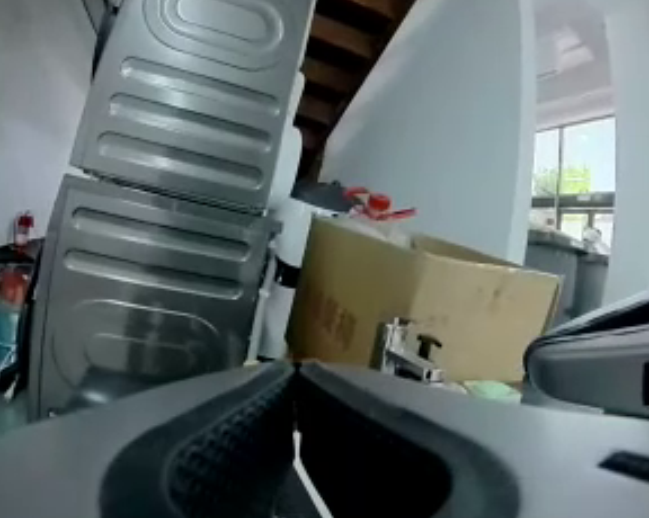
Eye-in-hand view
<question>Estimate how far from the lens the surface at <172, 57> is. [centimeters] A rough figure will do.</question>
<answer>64 cm.</answer>
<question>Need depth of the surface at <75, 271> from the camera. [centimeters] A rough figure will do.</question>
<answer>64 cm.</answer>
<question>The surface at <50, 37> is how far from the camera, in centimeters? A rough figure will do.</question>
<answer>200 cm.</answer>
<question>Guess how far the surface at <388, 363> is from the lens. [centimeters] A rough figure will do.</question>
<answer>60 cm.</answer>
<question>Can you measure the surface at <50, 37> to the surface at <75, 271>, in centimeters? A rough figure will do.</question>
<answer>297 cm.</answer>
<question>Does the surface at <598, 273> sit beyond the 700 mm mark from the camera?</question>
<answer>Yes.</answer>
